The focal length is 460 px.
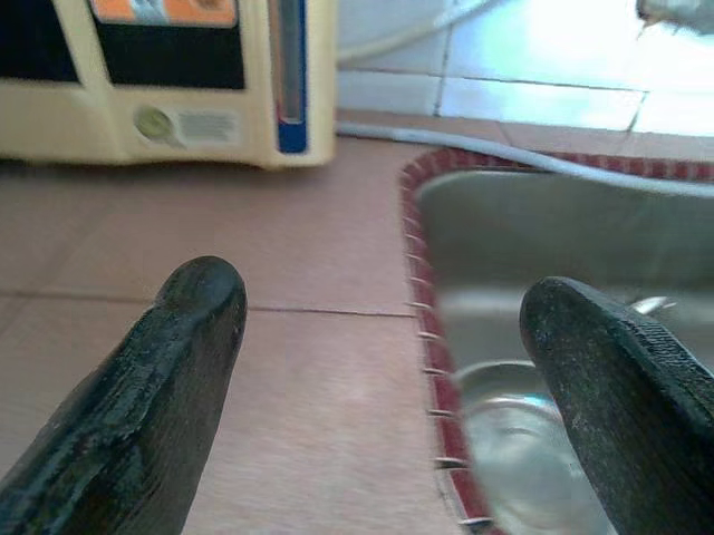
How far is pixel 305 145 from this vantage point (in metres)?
0.273

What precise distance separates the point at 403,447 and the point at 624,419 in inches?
4.25

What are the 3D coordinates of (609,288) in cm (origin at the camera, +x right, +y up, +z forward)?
(24.8, -2.3, 44.2)

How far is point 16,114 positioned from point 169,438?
0.273m

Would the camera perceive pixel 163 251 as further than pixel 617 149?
No

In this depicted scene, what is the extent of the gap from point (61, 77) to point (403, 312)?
221mm

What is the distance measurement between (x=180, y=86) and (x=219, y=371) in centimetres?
21.2

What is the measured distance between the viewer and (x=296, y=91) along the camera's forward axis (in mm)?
252

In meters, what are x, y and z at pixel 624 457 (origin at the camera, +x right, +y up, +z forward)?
(0.041, -0.030, 0.068)

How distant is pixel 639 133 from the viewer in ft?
1.448

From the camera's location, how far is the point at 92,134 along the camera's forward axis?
0.257m

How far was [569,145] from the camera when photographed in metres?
0.405

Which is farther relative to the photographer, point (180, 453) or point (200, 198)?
point (200, 198)

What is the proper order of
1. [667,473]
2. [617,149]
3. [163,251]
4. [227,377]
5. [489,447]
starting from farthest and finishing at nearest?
[617,149] → [489,447] → [163,251] → [227,377] → [667,473]

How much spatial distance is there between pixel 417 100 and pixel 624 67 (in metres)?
0.191

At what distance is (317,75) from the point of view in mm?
252

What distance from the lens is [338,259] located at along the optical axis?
0.819 feet

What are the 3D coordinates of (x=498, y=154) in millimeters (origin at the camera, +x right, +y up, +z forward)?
(113, 92, 368)

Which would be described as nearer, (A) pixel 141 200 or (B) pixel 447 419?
(B) pixel 447 419

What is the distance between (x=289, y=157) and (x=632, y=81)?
1.134 feet

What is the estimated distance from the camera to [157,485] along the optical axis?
0.061 metres

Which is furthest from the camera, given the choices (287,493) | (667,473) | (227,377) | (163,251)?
(163,251)

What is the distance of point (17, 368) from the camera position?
178mm
